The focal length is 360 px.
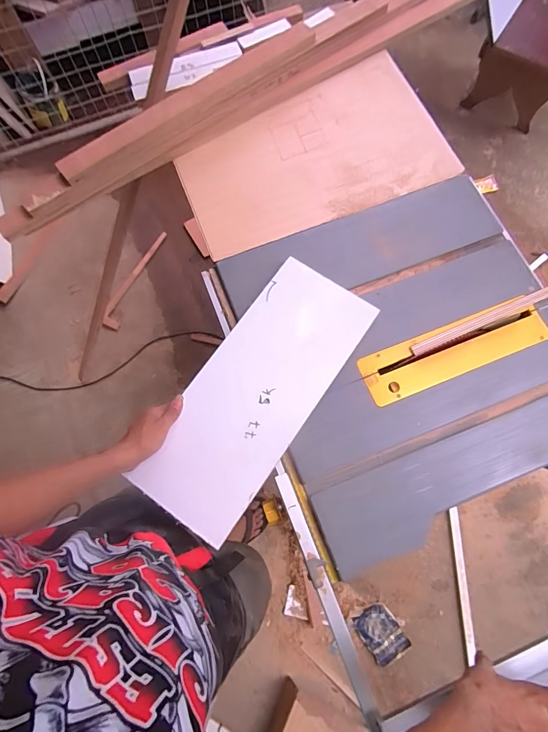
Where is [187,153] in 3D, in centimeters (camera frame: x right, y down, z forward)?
(-18.3, -45.1, 78.7)

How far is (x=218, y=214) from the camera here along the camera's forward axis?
2.482 feet

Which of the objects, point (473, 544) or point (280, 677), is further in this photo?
point (473, 544)

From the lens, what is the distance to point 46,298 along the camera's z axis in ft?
4.892

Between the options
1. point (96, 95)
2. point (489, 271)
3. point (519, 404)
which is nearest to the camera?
point (519, 404)

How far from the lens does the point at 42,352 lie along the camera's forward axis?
1.443m

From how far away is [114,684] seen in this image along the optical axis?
209mm

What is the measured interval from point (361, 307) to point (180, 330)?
41.04 inches

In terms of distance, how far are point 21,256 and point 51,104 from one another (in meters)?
0.660

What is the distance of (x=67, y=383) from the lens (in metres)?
1.397

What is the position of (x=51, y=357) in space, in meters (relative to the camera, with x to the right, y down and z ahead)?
(-0.863, -0.031, 1.435)

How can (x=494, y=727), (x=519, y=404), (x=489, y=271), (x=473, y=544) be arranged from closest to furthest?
(x=494, y=727) < (x=519, y=404) < (x=489, y=271) < (x=473, y=544)

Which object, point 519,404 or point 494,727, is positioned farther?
point 519,404

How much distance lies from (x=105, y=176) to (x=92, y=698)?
2.663ft

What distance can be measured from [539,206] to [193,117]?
1680 millimetres

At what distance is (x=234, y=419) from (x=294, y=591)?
0.947m

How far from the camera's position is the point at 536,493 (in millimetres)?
1354

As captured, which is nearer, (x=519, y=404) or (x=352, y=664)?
(x=352, y=664)

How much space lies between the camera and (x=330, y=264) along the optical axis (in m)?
0.708

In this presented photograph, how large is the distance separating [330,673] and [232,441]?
3.568 ft

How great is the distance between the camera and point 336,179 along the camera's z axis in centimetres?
76.6

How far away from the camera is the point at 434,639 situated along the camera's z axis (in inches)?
48.35

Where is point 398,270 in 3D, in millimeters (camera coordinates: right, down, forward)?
(242, -185, 709)
